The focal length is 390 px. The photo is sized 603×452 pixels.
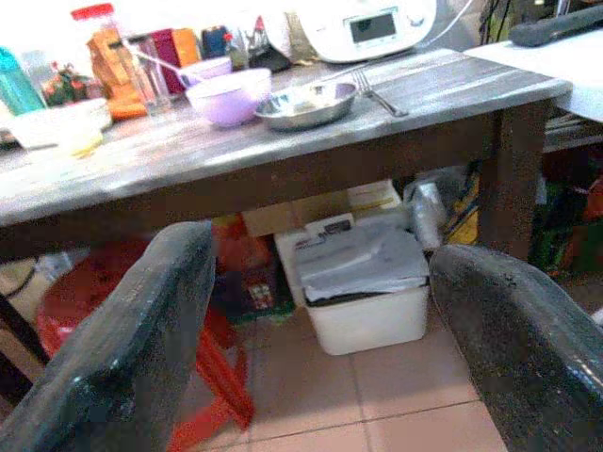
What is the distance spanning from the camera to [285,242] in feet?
3.30

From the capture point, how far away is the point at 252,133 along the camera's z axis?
520mm

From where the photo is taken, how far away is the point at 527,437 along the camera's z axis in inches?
2.71

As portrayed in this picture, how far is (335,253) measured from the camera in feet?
3.12

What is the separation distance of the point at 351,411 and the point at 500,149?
0.65m

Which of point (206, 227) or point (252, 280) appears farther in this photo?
point (252, 280)

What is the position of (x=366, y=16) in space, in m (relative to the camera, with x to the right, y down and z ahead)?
(0.119, -0.409, 0.748)

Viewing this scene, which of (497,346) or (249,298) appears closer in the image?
(497,346)

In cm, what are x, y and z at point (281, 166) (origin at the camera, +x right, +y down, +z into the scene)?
(-2.9, -7.3, 47.3)

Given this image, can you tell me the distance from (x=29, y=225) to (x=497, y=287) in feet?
1.91

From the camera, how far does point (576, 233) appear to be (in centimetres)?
95.4

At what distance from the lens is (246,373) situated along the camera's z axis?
91.6 cm

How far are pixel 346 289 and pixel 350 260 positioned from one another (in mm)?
83

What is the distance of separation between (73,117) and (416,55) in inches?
25.66

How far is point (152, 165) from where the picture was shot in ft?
1.64

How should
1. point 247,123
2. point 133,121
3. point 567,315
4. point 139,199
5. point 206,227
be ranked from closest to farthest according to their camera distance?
point 567,315, point 206,227, point 139,199, point 247,123, point 133,121

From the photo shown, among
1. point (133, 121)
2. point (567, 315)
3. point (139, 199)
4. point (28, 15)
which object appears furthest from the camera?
point (28, 15)

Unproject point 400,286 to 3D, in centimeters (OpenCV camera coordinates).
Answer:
(21.5, 13.7, 86.3)

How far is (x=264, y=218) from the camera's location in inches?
39.01

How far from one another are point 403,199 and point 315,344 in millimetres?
451

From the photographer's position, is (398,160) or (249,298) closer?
(398,160)

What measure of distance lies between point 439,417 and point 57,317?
0.77 metres

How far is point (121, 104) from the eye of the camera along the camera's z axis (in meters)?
0.80
